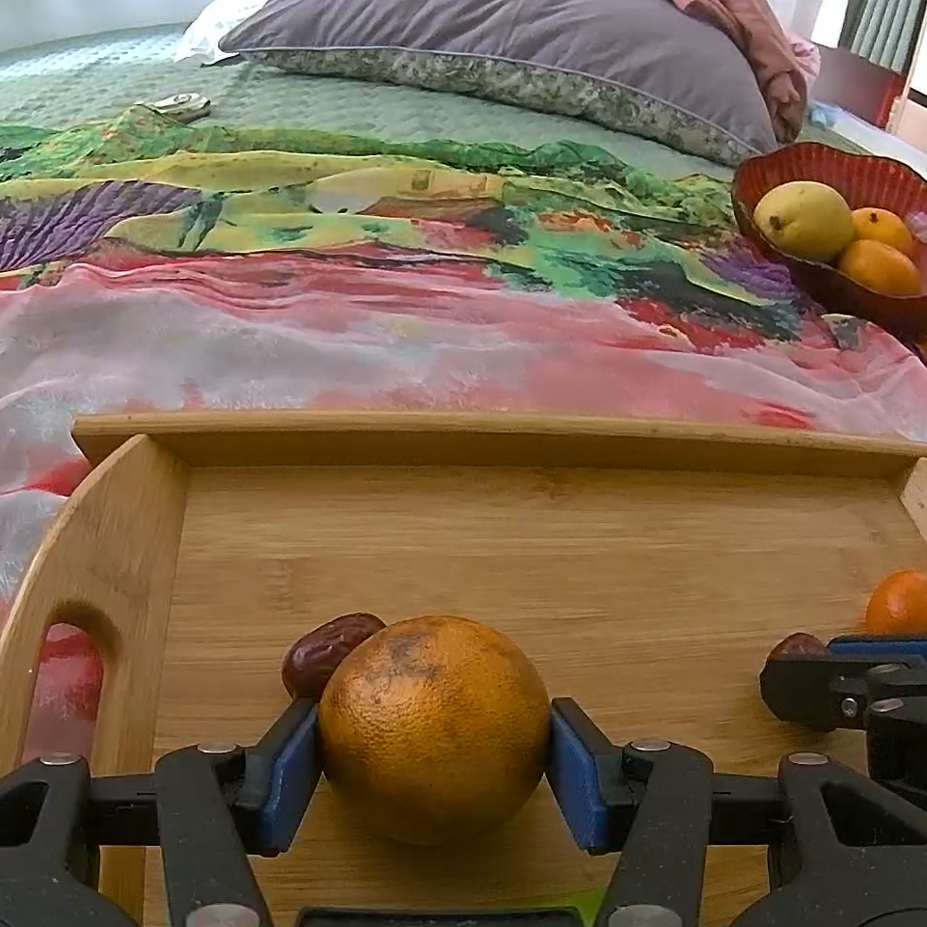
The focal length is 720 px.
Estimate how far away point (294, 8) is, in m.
0.676
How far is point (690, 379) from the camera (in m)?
0.325
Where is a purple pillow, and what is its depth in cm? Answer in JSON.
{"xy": [520, 29], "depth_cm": 64.7}
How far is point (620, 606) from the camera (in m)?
0.218
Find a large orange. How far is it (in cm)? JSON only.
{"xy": [433, 726], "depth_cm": 12.7}
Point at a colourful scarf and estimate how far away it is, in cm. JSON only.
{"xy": [151, 338], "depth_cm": 28.7}
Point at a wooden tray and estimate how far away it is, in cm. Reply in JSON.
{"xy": [538, 549], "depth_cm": 23.0}
